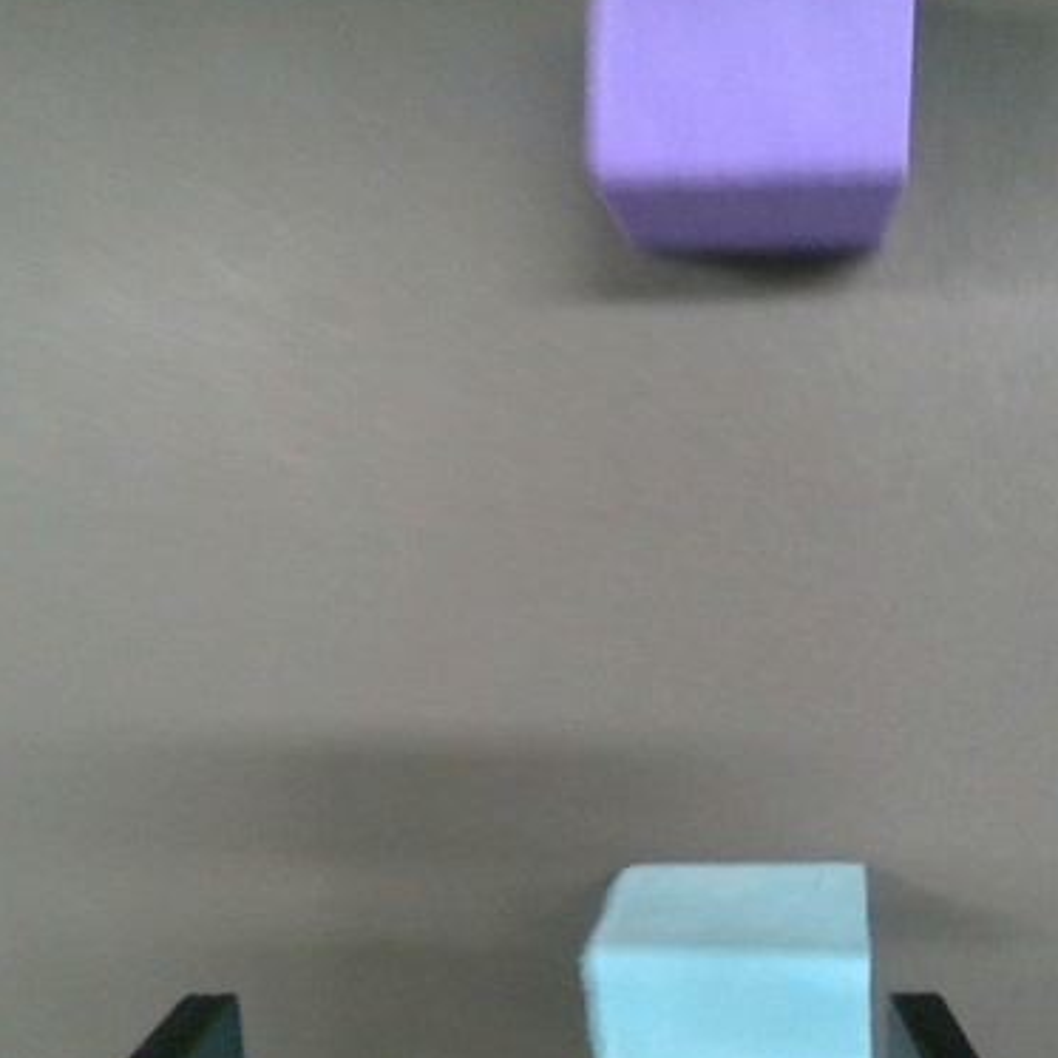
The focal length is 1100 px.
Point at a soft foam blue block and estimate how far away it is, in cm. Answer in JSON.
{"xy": [724, 968], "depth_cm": 22.2}
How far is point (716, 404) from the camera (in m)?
0.275
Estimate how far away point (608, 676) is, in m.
0.287
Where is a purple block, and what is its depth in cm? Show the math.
Location: (750, 80)
Endpoints: (591, 106), (909, 106)
Span in pixels = 909 - 591 = 318 px
Real span ≈ 6.2 cm
Distance = focal length × real span / span in pixels = 1100 × 6.2 / 318 = 21.4 cm
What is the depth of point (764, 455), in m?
0.274
